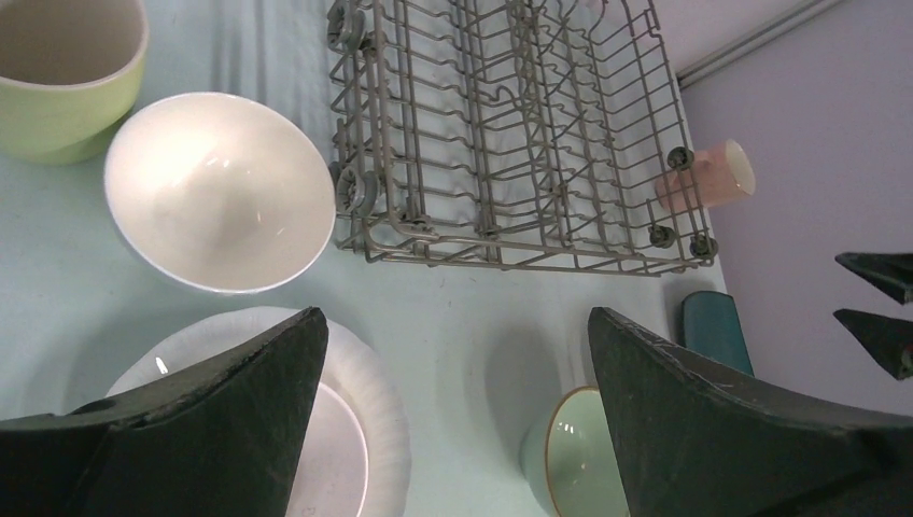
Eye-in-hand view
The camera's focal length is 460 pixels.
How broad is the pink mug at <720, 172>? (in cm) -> 7.3 cm.
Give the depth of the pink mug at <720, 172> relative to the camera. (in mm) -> 602 mm.
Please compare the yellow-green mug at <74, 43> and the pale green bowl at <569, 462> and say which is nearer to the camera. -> The yellow-green mug.
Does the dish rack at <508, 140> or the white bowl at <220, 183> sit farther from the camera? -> The dish rack.
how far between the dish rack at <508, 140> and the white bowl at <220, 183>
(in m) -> 0.306 m.
